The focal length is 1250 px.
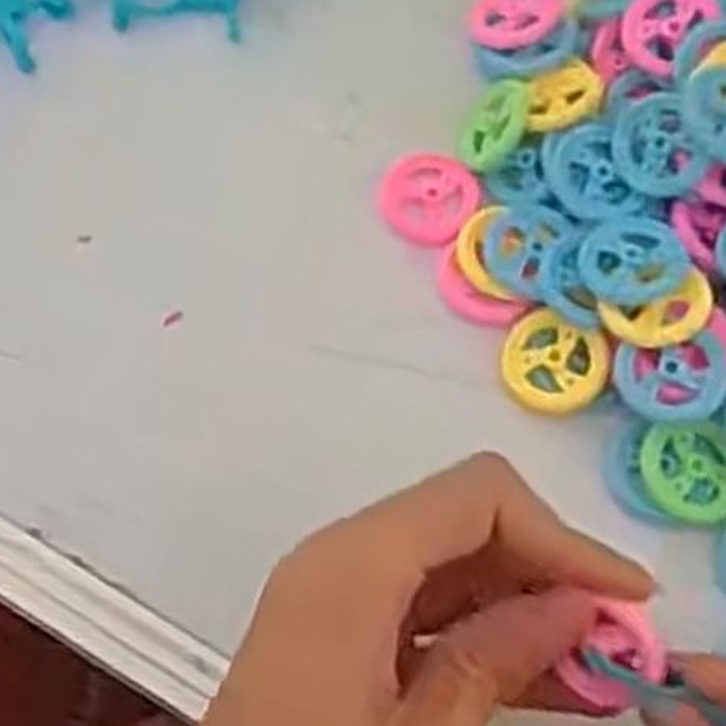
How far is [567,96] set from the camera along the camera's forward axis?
369 mm

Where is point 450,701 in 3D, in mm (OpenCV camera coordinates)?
(18, 71, 274)

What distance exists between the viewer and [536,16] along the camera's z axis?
0.389 meters

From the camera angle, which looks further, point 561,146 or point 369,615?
point 561,146

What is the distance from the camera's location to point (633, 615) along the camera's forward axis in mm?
279

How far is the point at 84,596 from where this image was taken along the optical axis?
34.2 cm

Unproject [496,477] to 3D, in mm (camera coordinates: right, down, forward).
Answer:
(29, 24, 273)

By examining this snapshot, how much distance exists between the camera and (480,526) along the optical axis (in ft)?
0.882

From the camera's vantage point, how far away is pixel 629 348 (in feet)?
1.133

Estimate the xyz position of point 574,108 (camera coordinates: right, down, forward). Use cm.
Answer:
(6.3, -7.6, 36.7)

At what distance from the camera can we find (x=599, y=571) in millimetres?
279

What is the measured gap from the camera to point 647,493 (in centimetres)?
34.7

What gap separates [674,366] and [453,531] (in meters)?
0.104

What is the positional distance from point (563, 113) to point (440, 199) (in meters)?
0.045

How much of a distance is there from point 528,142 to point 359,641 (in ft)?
0.559

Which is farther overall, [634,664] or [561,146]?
[561,146]

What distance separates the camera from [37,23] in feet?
1.302

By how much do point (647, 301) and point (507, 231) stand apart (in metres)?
0.047

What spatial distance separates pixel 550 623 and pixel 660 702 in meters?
0.028
